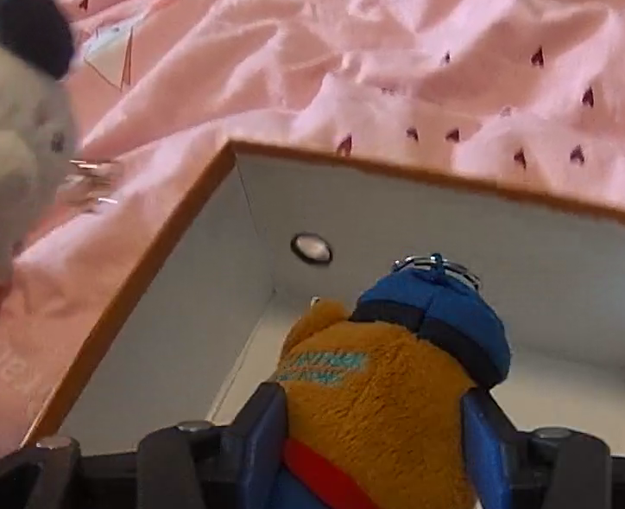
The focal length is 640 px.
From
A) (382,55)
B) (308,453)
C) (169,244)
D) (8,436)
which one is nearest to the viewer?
(308,453)

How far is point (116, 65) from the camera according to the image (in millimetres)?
505

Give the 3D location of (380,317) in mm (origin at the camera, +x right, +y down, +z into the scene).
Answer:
(16, 15, 158)

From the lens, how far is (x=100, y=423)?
226 millimetres

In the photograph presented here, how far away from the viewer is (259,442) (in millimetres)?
114

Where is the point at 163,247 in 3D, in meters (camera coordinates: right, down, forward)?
(-0.060, -0.003, 0.258)

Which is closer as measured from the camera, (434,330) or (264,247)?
(434,330)

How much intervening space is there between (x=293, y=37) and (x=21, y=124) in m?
0.339

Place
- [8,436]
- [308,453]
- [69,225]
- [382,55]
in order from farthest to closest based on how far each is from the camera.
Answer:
[382,55]
[69,225]
[8,436]
[308,453]

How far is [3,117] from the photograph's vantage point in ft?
0.606

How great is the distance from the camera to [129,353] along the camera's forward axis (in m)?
0.243

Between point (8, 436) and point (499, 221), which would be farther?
point (8, 436)

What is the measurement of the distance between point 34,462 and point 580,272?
246 mm

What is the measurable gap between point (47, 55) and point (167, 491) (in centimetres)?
16.4

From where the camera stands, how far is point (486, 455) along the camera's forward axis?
111 millimetres

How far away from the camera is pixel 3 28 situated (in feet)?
0.607

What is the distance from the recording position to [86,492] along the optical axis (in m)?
0.090

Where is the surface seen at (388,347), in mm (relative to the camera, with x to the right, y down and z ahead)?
(17, 22, 149)

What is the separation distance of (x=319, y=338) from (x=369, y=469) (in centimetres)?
3.7

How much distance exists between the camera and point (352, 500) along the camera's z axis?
13.2 centimetres

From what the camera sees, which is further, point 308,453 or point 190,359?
point 190,359

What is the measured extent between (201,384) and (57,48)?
165mm

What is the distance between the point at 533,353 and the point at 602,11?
288mm
